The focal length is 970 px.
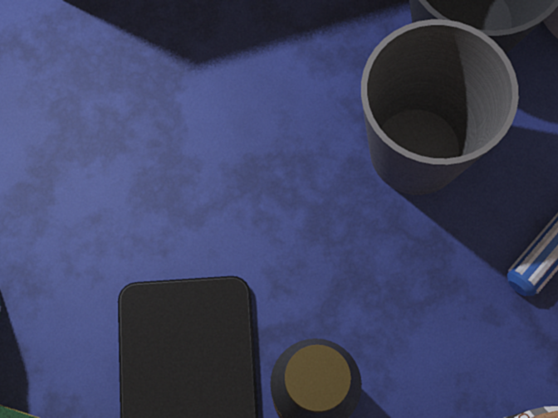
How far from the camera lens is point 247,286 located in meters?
0.547

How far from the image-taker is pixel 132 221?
566mm

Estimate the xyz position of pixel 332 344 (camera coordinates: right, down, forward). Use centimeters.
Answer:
(2.6, 6.6, 47.1)

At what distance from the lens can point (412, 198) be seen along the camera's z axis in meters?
0.568

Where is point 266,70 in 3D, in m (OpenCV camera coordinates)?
(-0.008, -0.085, 0.590)

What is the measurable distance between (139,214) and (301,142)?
0.348 ft

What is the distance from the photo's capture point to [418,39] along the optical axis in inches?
19.96

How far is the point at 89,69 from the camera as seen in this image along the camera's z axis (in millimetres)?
592

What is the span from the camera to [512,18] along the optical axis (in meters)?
0.591

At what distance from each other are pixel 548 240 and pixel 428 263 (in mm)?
67

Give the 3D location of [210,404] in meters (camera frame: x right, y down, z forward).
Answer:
(-0.038, 0.107, 0.529)

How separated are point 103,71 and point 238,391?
0.700 ft

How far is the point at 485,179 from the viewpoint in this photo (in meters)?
0.570

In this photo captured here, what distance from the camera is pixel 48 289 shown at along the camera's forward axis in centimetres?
55.5

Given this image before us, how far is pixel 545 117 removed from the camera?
1.903 ft
